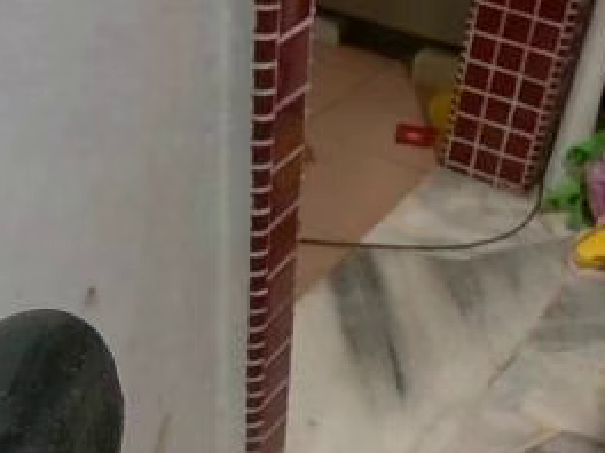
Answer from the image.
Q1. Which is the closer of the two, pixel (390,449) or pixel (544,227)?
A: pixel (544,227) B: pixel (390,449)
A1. B

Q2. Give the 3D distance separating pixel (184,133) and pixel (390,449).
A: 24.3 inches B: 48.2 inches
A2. A

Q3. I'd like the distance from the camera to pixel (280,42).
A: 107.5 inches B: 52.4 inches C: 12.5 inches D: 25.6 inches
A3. D

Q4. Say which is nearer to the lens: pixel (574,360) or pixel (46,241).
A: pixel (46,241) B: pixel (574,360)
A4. A

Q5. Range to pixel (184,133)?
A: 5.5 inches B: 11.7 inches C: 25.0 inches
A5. C

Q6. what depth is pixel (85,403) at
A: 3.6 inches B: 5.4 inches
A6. A

